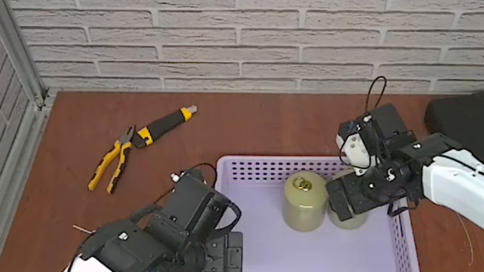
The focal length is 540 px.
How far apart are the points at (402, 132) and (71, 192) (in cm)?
65.7
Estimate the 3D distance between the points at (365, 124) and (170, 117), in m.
0.529
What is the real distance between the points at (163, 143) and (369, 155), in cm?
51.8
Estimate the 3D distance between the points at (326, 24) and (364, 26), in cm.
8.1
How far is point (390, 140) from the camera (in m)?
0.747
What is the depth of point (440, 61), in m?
1.204
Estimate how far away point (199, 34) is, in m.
1.147
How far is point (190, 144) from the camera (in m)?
1.155
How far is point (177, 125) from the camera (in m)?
1.172
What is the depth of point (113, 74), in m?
1.224
